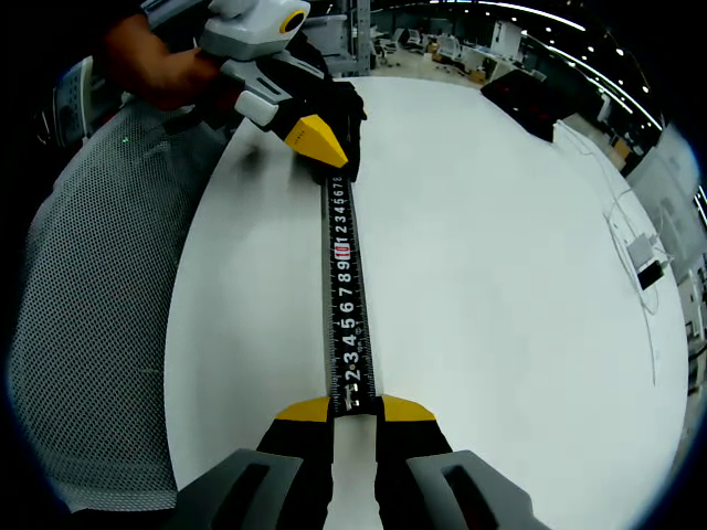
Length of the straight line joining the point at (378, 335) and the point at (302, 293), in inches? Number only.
2
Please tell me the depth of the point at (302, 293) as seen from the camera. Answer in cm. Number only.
15
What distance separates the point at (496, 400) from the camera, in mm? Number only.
118
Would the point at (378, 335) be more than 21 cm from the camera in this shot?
No
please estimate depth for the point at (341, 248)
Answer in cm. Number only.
15
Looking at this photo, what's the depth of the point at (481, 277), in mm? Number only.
154
